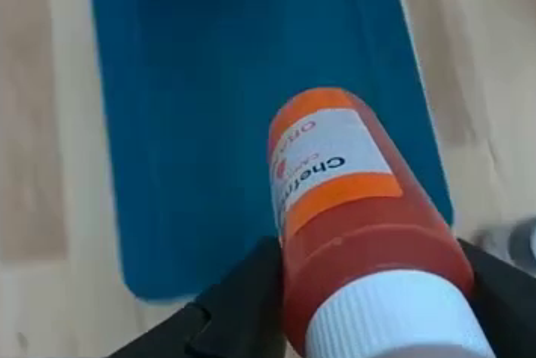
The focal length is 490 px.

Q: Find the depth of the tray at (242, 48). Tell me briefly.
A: In this image, the depth of the tray at (242, 48) is roughly 359 millimetres.
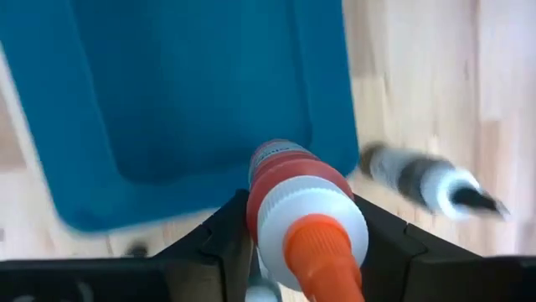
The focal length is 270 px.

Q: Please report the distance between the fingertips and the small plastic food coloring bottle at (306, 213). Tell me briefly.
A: The small plastic food coloring bottle at (306, 213) sits 42 millimetres from the gripper's fingertips.
